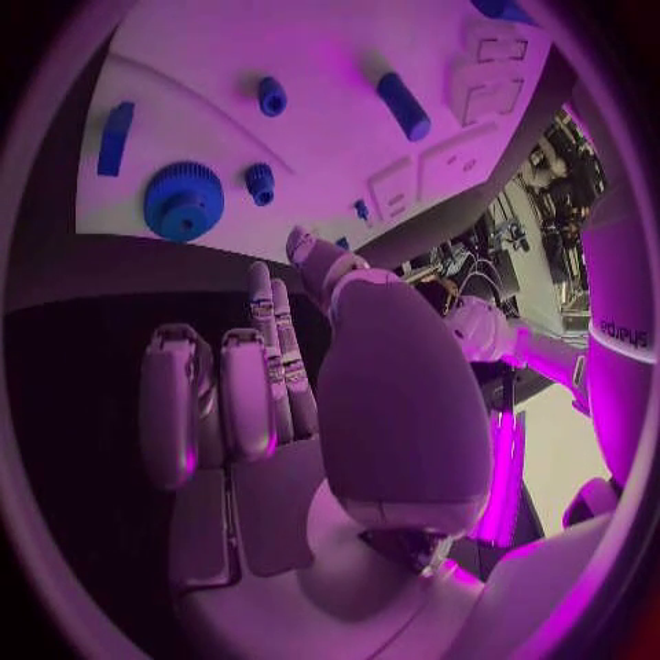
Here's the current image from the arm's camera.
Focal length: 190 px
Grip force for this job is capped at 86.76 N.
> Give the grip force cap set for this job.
86.76 N
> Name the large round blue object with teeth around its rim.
A gear
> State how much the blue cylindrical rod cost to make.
The photo can't show what the blue rod cost to make.
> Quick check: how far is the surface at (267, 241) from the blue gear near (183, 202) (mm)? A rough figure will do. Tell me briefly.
Roughly 130mm in a straight line.
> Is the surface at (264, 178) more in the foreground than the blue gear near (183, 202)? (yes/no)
No.
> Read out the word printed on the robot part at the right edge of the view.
sharpa
